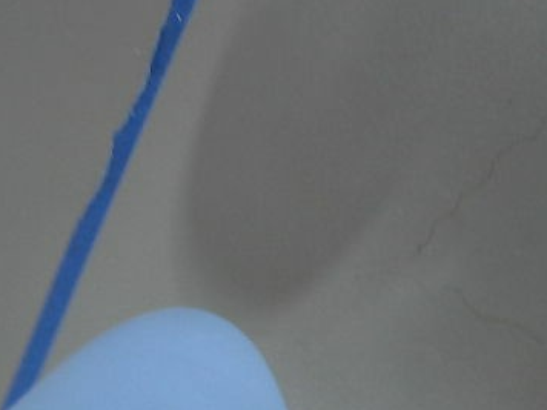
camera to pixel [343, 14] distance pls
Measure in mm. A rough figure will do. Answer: 253
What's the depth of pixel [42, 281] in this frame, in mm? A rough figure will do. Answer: 288
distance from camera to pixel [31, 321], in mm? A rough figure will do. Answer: 291
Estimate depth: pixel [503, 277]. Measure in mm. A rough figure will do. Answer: 254
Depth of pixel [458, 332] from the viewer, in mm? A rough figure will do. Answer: 259
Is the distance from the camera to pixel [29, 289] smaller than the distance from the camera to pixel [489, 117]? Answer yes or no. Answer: No
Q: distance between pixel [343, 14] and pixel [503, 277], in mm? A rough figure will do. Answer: 109
